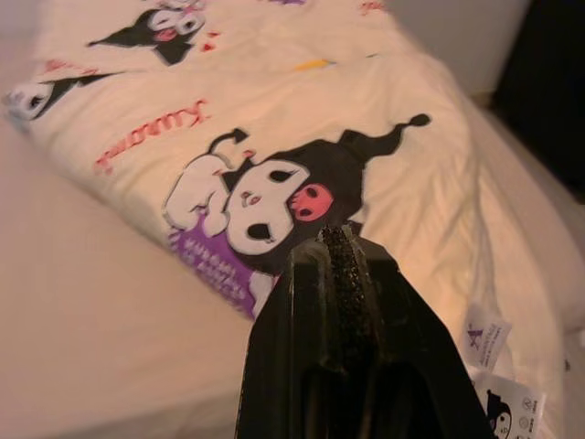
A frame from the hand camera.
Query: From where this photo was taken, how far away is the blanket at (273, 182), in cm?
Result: Around 35.2 centimetres.
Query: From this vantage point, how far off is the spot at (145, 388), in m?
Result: I'd say 0.370 metres.
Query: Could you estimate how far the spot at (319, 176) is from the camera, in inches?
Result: It's about 13.5 inches away.
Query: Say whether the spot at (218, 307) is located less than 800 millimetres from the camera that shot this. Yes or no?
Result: yes
